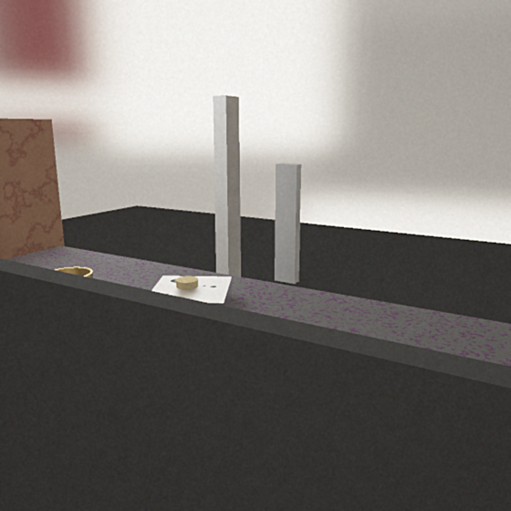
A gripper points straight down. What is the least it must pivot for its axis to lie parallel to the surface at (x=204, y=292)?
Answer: 90°
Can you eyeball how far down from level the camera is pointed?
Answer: 14°
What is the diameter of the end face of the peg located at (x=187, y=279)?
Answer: 5 cm
